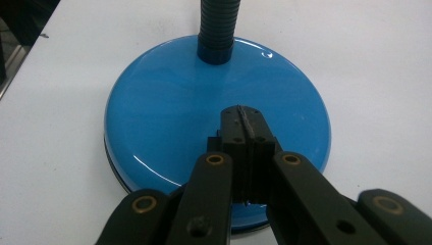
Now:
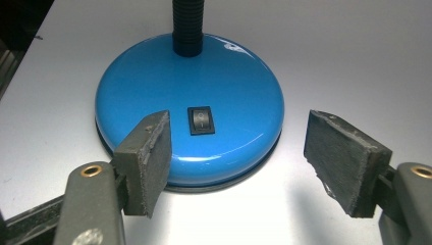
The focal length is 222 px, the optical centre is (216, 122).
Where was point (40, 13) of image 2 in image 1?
[52, 9]
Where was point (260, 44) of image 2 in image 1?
[291, 50]
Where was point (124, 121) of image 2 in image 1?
[140, 145]
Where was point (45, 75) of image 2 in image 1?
[49, 79]
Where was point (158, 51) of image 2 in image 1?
[180, 56]
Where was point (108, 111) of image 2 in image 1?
[120, 130]
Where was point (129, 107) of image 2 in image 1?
[146, 126]
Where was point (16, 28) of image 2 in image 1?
[29, 23]
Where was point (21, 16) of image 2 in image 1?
[34, 12]
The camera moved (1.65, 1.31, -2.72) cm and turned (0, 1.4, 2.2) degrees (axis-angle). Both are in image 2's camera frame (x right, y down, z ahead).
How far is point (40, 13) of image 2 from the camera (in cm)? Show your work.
Same point in image 1: (52, 9)
Lens distortion: small
With the camera's turn undone = (52, 9) rotated by (0, -1.4, -2.2) degrees = (39, 13)
Disparity in x = 39 - 40 = -1 px, too small to triangulate
Depth ~ 108.1 cm
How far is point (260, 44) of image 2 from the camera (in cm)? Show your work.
Same point in image 1: (291, 50)
Lens distortion: small
With the camera's turn undone = (291, 50) rotated by (0, -1.4, -2.2) degrees = (282, 48)
Disparity in x = 282 - 260 = 22 px
Pixels from centre = 282 - 216 = 66 px
Depth = (focal length * move right - pixels from centre * move ahead) / disparity = (222 * 1.65 - 66 * (-2.72)) / 22 = (366.3 - (-179.52)) / 22 = 545.82 / 22 = 24.8 cm
